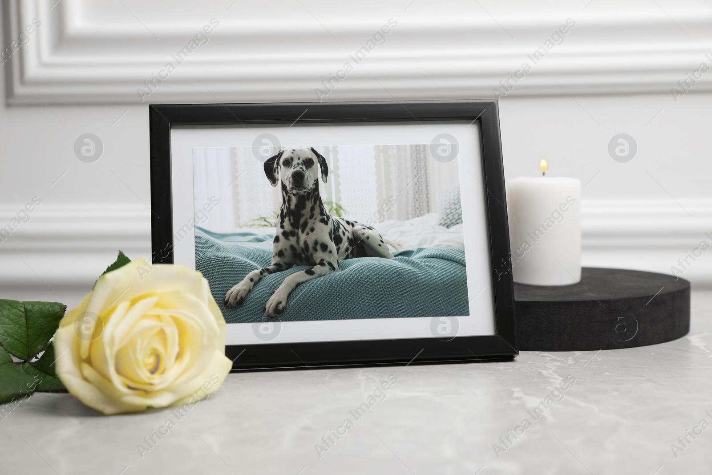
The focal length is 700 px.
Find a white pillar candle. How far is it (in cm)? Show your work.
Location: (545, 229)
Edges: (543, 161), (548, 285)
Apparent span = sqrt((548 - 543)^2 + (285 - 161)^2) = 124 px
Actual span ≈ 9.1 cm
Depth = focal length * actual span / apparent span = 700 * 9.1 / 124 = 51.4 cm
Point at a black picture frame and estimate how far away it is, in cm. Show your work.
Location: (354, 114)
Edges: (151, 131), (513, 302)
Apparent span = sqrt((513 - 151)^2 + (302 - 131)^2) = 400 px
Actual span ≈ 25.5 cm
Depth = focal length * actual span / apparent span = 700 * 25.5 / 400 = 44.6 cm
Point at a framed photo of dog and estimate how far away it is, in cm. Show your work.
Location: (340, 229)
Edges: (152, 183), (505, 268)
Apparent span = sqrt((505 - 152)^2 + (268 - 183)^2) = 363 px
Actual span ≈ 23.7 cm
Depth = focal length * actual span / apparent span = 700 * 23.7 / 363 = 45.7 cm
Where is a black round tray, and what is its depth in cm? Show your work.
Location: (602, 311)
Edges: (517, 318), (689, 304)
Apparent span = sqrt((689 - 517)^2 + (318 - 304)^2) = 173 px
Actual span ≈ 11.2 cm
Depth = focal length * actual span / apparent span = 700 * 11.2 / 173 = 45.3 cm
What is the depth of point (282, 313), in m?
0.438
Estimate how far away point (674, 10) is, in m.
0.629
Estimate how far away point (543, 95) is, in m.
0.631
